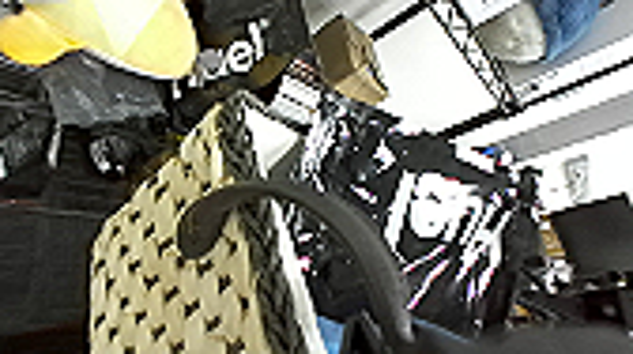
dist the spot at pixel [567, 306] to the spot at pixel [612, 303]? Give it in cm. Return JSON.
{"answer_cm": 4}
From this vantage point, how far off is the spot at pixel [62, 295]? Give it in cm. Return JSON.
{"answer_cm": 84}
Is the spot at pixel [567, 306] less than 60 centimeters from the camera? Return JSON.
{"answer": true}
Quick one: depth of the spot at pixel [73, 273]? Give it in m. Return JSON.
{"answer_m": 0.87}
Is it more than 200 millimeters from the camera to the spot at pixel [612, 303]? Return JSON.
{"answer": true}
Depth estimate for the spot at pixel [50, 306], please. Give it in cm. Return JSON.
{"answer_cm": 81}
